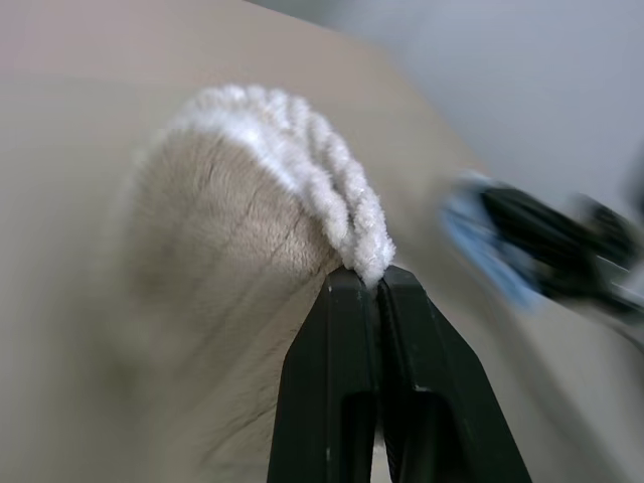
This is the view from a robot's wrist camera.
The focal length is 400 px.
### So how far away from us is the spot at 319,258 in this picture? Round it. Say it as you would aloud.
ten centimetres

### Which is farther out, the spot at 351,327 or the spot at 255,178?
the spot at 255,178

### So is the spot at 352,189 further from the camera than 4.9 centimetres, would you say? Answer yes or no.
yes

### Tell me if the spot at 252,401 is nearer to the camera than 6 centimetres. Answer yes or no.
no

